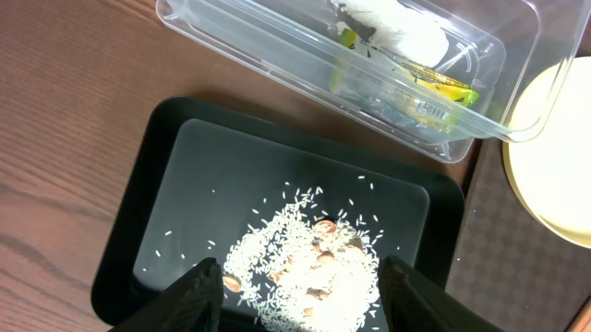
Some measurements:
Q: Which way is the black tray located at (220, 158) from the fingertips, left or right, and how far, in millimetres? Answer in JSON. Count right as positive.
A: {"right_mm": -72}
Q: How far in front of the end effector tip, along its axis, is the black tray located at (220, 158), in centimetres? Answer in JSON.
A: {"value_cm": 18.3}
